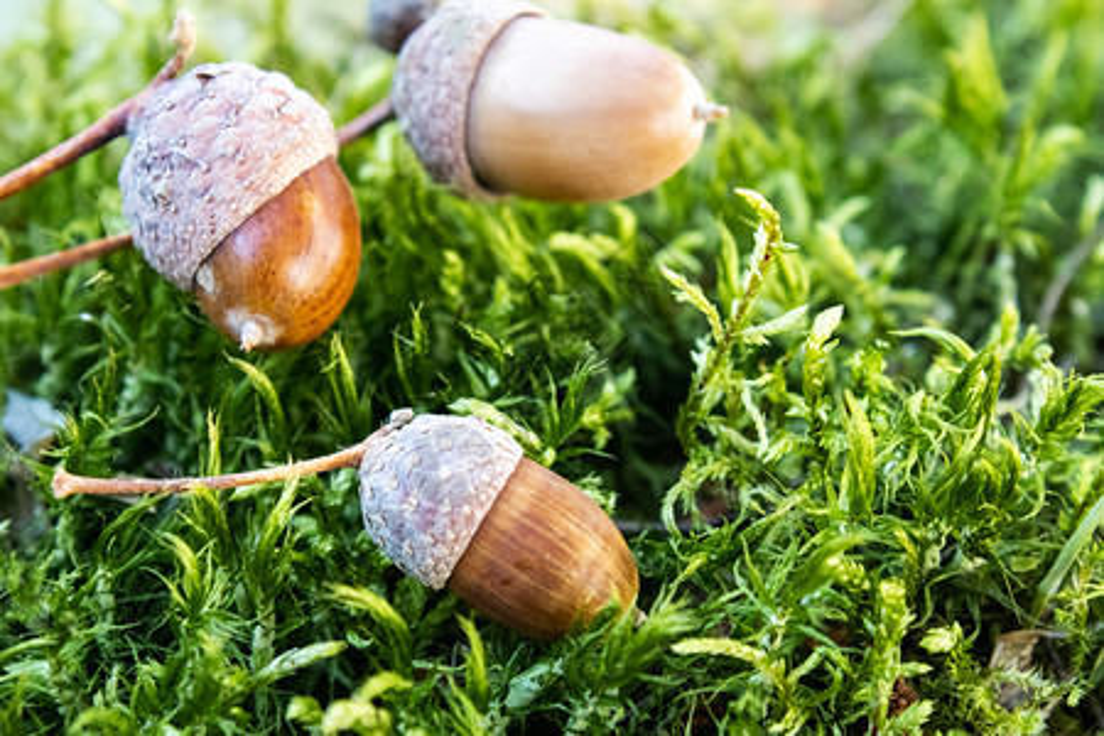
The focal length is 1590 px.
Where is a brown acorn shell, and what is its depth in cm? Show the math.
Location: (214, 158)
Endpoints: (136, 239), (290, 82)
Size in the image = √((290 − 136)² + (239 − 82)²) = 220 px
Physical size ≈ 2.0 cm
Depth = focal length × physical size ÷ size in the image = 1590 × 2.0 ÷ 220 = 14.5 cm
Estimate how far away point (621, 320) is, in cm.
17.1
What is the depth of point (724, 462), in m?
0.144
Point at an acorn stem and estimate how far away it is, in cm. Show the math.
Location: (209, 482)
Endpoints: (55, 491), (386, 428)
Size in the image = √((386 − 55)² + (491 − 428)²) = 337 px
Physical size ≈ 2.8 cm
Depth = focal length × physical size ÷ size in the image = 1590 × 2.8 ÷ 337 = 13.2 cm
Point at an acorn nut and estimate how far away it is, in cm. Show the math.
Location: (462, 518)
Endpoints: (60, 469), (634, 567)
Size in the image = √((634 − 60)² + (567 − 469)²) = 582 px
Physical size ≈ 4.8 cm
Depth = focal length × physical size ÷ size in the image = 1590 × 4.8 ÷ 582 = 13.1 cm
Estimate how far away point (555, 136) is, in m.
0.154
